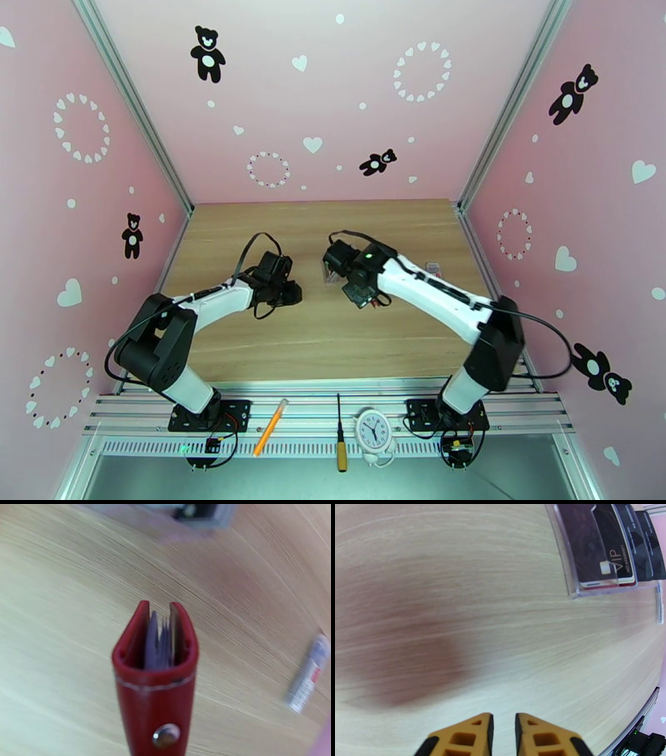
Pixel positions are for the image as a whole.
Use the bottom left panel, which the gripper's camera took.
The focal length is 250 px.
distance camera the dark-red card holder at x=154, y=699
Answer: 0.047 m
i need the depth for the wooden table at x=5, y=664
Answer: 0.193 m
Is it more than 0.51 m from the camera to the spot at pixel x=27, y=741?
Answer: no
